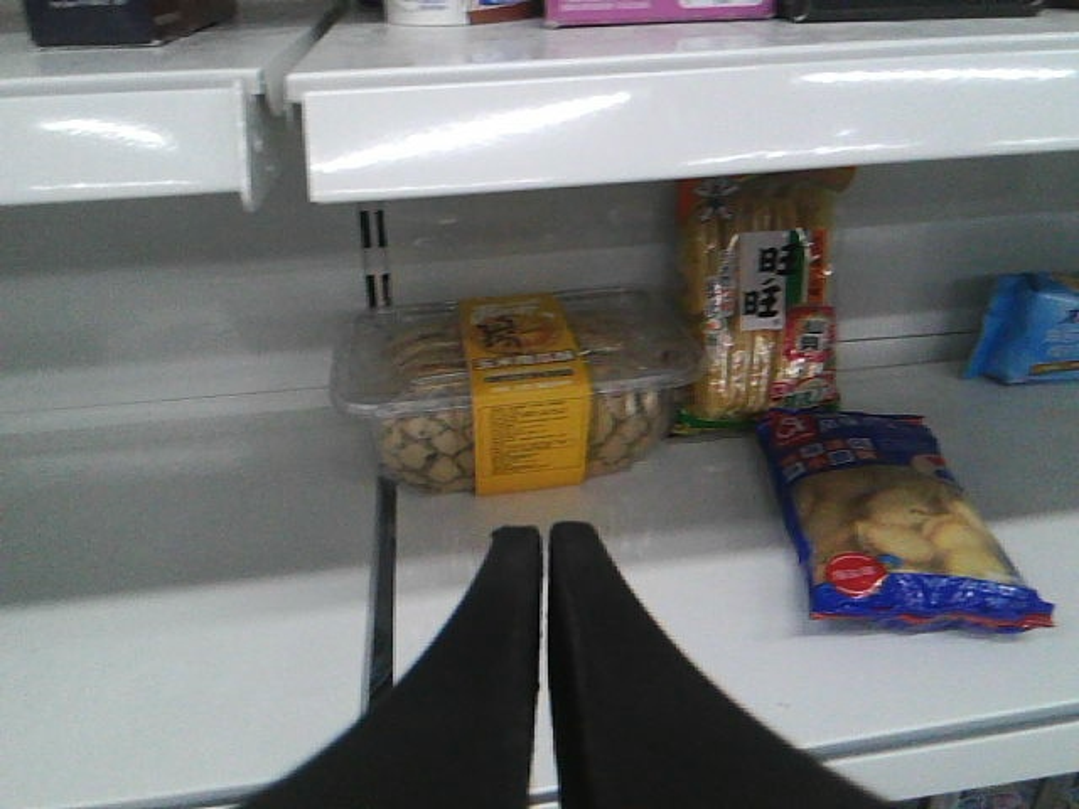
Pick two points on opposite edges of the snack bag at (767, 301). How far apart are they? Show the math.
Physical size ≈ 10.2 cm
Edges: (684, 300), (827, 303)
Apparent size = √((827 - 684)² + (303 - 300)²) = 143 px
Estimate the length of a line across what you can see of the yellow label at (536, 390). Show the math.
Physical size ≈ 7.1 cm
Edges: (472, 397), (588, 386)
Apparent size = √((588 - 472)² + (397 - 386)²) = 117 px
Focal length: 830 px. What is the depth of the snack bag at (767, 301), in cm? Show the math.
Depth = focal length · physical size / apparent size = 830 · 10.2 / 143 = 59.2 cm
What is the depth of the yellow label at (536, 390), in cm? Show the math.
Depth = focal length · physical size / apparent size = 830 · 7.1 / 117 = 50.4 cm
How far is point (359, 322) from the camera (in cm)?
61.3
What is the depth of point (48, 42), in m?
0.297
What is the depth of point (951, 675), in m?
0.422
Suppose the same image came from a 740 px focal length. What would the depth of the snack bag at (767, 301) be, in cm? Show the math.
Depth = focal length · physical size / apparent size = 740 · 10.2 / 143 = 52.8 cm
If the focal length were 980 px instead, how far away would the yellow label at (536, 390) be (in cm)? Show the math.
Depth = focal length · physical size / apparent size = 980 · 7.1 / 117 = 59.5 cm
